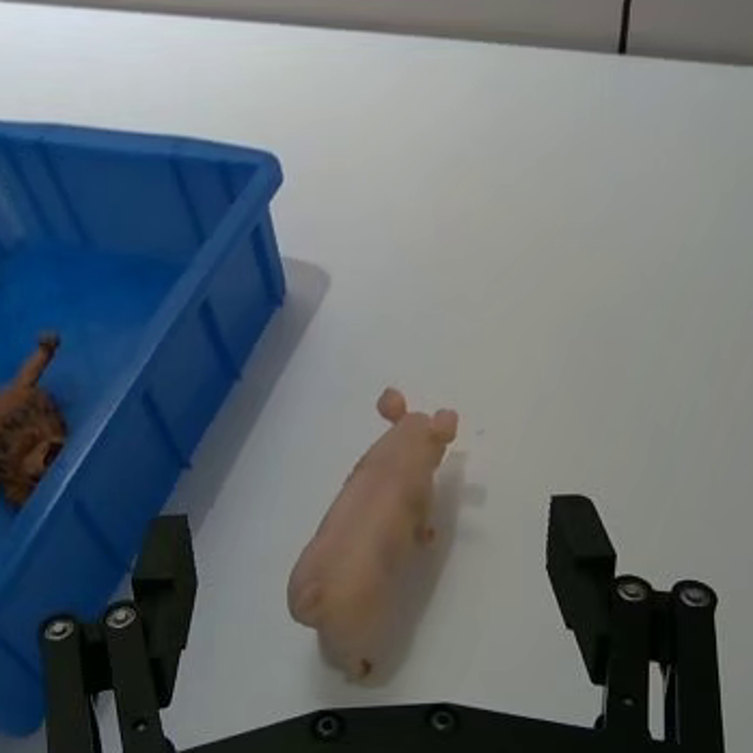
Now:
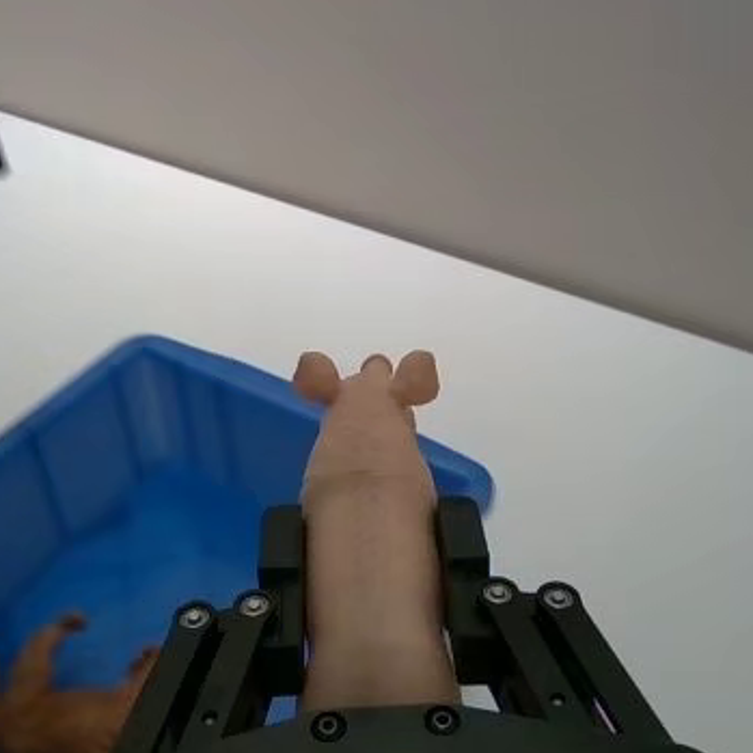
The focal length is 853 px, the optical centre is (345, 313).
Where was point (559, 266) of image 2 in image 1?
[361, 11]
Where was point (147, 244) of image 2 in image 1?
out of view
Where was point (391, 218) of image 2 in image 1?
[205, 4]
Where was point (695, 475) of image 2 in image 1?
[486, 153]
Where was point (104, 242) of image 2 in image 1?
out of view
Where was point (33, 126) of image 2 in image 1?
out of view
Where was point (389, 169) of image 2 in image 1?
out of view
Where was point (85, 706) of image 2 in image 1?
out of view
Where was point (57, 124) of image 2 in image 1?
out of view
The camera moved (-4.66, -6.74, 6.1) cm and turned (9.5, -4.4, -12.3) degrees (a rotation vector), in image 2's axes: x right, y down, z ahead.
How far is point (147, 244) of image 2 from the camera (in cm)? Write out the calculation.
In image 1: out of view, so can't triangulate
Depth by eye: about 58.9 cm
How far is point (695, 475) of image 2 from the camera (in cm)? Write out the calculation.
In image 1: (486, 153)
Lens distortion: small
Corrected for the turn = (486, 153) rotated by (-9.5, 4.4, 12.3) degrees = (567, 334)
Disparity in y = 334 - 475 = -141 px
Pixels from centre = 334 - 313 = 21 px
Depth = (focal length * move down - pixels from centre * move ahead) / disparity = (853 * (-6.74) - 21 * 6.1) / (-141) = (-5749.22 - 128.1) / (-141) = -5877.32 / (-141) = 41.7 cm
